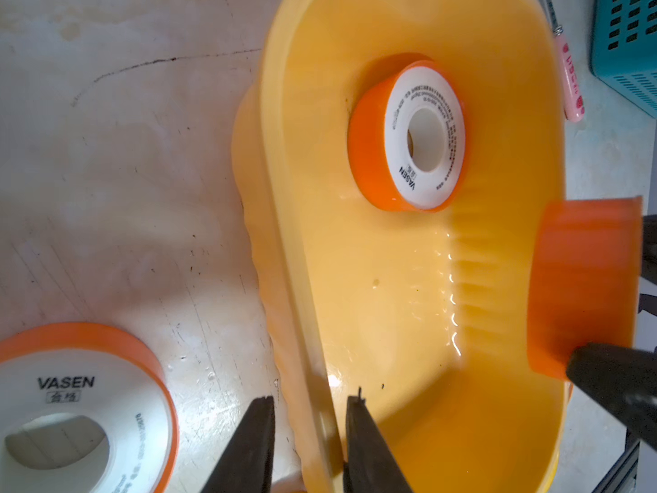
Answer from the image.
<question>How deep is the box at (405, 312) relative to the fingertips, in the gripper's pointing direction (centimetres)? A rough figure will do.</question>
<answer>9</answer>
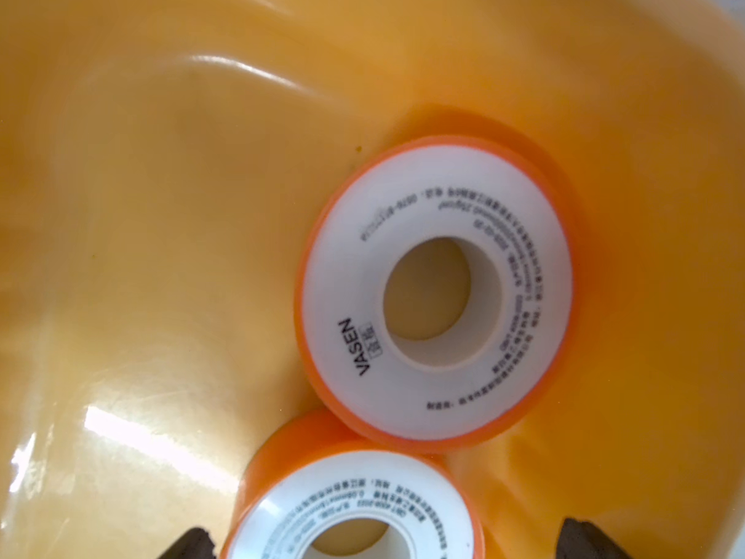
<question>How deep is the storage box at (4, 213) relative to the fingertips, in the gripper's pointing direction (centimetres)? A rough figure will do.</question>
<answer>3</answer>
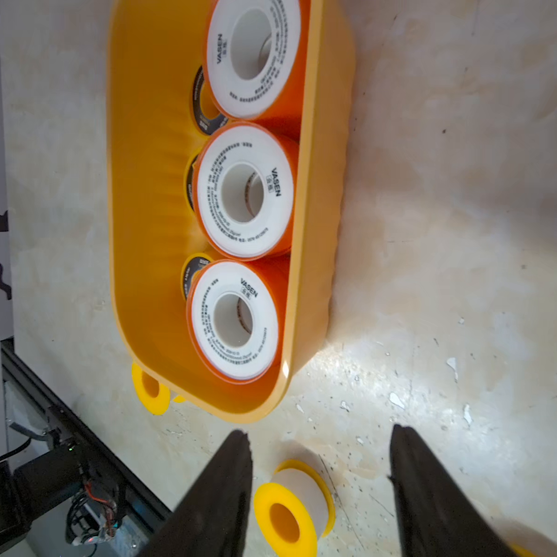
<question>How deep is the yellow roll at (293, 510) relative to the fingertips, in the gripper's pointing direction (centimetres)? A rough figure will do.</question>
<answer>6</answer>
